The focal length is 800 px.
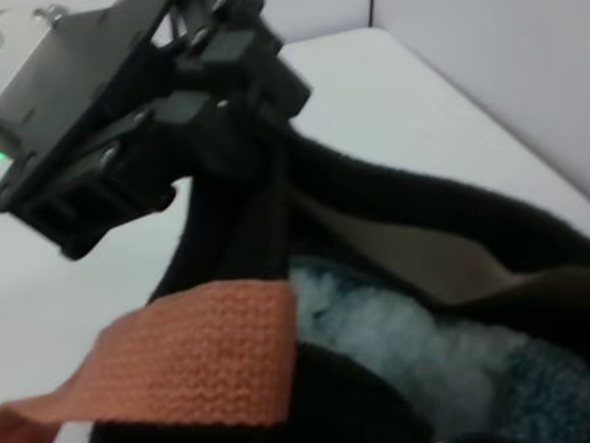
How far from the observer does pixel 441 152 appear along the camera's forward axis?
28.08 inches

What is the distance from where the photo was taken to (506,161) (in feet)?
2.297

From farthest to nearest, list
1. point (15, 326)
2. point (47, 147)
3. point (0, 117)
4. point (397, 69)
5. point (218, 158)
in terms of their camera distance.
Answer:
point (397, 69) → point (15, 326) → point (0, 117) → point (47, 147) → point (218, 158)

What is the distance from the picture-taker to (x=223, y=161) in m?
0.170

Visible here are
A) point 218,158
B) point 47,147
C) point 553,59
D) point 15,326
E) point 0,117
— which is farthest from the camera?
point 553,59

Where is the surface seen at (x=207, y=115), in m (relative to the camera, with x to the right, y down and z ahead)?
(-0.018, -0.022, 0.165)

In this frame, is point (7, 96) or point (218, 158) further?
point (7, 96)

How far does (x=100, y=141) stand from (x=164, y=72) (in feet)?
0.093

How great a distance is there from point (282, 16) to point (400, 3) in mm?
127

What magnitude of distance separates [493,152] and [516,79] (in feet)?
0.219

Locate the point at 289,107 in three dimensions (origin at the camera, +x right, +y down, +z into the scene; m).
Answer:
(-0.001, -0.024, 0.172)

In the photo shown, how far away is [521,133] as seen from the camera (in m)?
0.728

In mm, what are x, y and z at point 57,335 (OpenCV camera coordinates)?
(-162, 78, 545)

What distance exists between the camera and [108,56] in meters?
0.209

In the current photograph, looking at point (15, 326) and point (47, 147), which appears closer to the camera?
point (47, 147)

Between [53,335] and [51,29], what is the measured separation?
32.7cm

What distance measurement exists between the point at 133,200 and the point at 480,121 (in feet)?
1.999

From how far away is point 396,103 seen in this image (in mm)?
781

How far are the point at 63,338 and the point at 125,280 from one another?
67mm

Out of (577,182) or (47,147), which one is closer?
(47,147)

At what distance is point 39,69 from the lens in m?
0.252

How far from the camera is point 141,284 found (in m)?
0.586

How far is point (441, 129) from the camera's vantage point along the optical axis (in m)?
0.741
